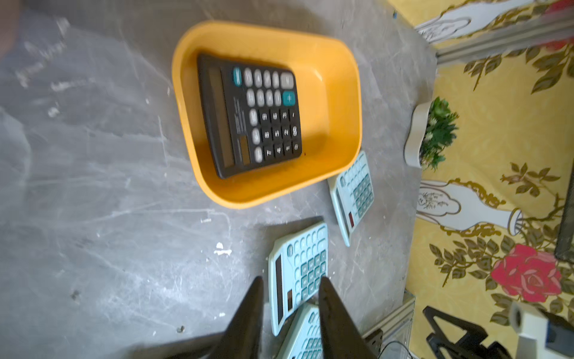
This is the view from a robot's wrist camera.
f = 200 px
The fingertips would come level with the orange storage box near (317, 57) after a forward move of 26.8 cm.
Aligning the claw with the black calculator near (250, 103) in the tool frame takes 4.5 cm left and 5.1 cm up.
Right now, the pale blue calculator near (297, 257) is 23.6 cm from the gripper tips.
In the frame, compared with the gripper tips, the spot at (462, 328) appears lower.
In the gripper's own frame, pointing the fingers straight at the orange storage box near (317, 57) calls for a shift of 4.3 cm right and 9.8 cm up.
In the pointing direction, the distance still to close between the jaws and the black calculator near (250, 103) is 18.6 cm.
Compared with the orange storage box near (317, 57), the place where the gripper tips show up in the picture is lower.
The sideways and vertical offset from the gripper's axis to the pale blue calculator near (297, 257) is 1.6 cm right and 16.7 cm down.
